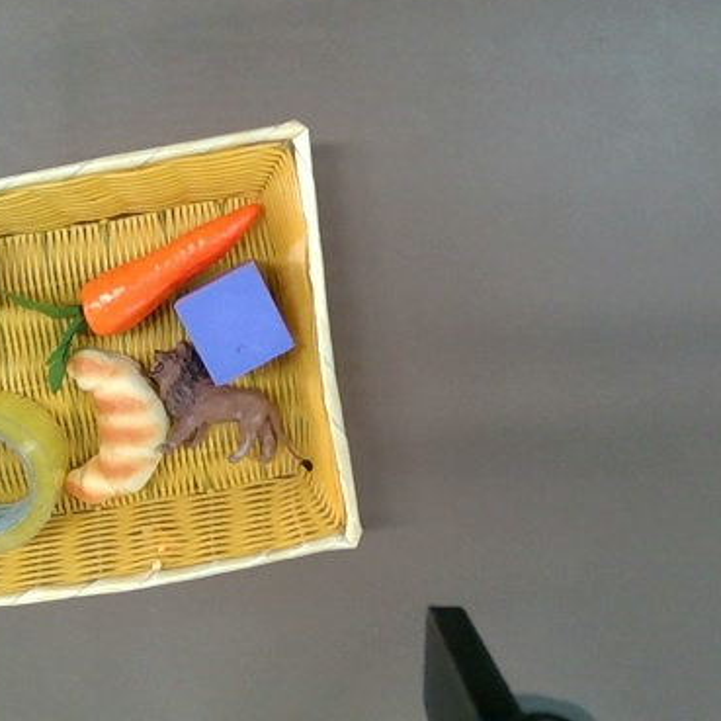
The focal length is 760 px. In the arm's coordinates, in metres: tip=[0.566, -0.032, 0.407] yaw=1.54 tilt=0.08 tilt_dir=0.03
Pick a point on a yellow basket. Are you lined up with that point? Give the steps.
Yellow basket: pixel (22, 188)
Where the gripper would land: (236, 337)
Error right in the picture: about -0.133 m
Error up in the picture: about 0.098 m
Picture right, in the arm's axes = (cos(yaw), sin(yaw)) = (cos(1.54), sin(1.54)) = (0.031, 1.000)
Picture up, in the arm's axes = (-sin(yaw), cos(yaw)) = (-1.000, 0.031)
Move = error right * picture right + error up * picture up = -0.133 * (0.031, 1.000) + 0.098 * (-1.000, 0.031) = (-0.102, -0.130) m
Target = tip + move = (0.566, -0.032) + (-0.102, -0.130) = (0.464, -0.162) m
Length of the move = sqrt((-0.102)^2 + (-0.130)^2) = 0.165 m
Lined up (within 0.02 m)? 0.165 >= 0.02, so no
